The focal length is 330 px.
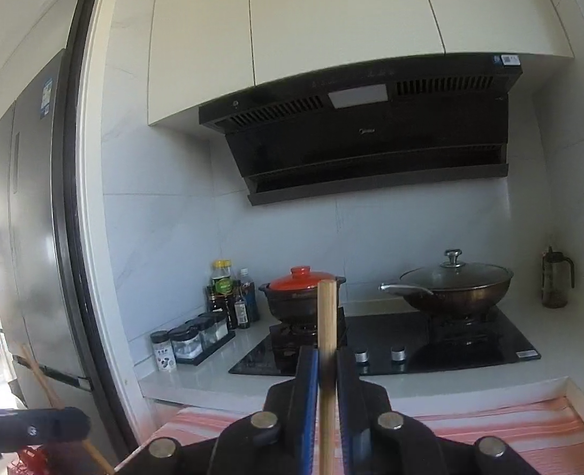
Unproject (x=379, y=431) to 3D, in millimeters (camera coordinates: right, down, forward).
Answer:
(23, 53, 76)

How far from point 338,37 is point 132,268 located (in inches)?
32.09

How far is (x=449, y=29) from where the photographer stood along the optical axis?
2.098 feet

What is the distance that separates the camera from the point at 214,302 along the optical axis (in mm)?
1124

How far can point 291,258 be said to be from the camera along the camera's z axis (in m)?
1.210

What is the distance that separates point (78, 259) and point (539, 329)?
1.200 m

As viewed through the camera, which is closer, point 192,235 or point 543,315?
point 543,315

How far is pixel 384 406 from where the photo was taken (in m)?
0.090

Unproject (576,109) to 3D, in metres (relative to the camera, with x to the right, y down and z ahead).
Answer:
(0.760, -0.383, 0.599)

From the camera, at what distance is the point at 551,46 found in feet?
1.795

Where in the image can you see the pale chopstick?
(325, 438)

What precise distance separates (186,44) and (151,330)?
2.869ft

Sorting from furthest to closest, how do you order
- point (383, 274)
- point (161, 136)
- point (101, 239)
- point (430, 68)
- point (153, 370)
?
point (383, 274) > point (161, 136) > point (153, 370) > point (101, 239) > point (430, 68)

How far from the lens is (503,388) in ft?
1.554

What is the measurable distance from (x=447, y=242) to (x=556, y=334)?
0.497m

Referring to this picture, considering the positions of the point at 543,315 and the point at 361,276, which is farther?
the point at 361,276

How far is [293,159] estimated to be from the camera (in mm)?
1034

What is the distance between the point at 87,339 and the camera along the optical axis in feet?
2.348
